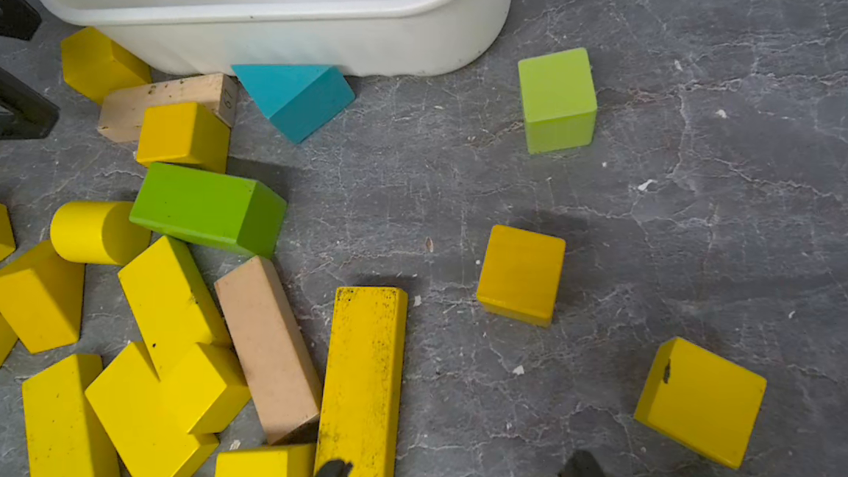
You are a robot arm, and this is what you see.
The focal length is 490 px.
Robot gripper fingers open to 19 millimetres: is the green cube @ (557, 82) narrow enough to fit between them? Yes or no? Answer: no
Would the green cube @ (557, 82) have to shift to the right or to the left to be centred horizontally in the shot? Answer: left
